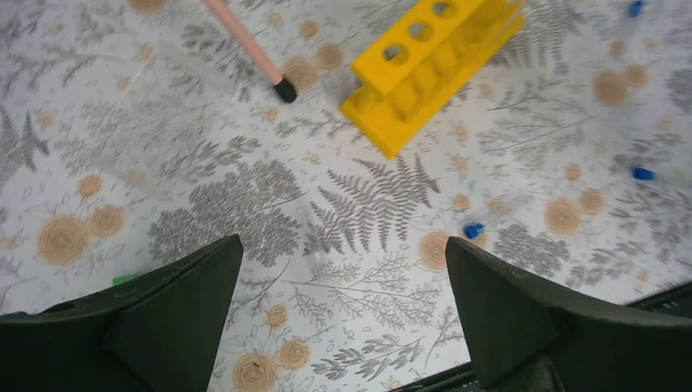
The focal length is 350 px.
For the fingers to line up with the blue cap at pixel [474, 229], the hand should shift 13.2 cm right.
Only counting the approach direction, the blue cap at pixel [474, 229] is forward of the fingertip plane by 12.6 cm.
